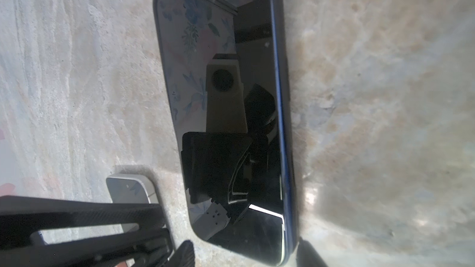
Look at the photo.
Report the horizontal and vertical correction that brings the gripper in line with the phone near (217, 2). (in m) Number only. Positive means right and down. (-0.012, -0.098)
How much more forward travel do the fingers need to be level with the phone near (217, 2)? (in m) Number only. 0.057
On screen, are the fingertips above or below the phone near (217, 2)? below
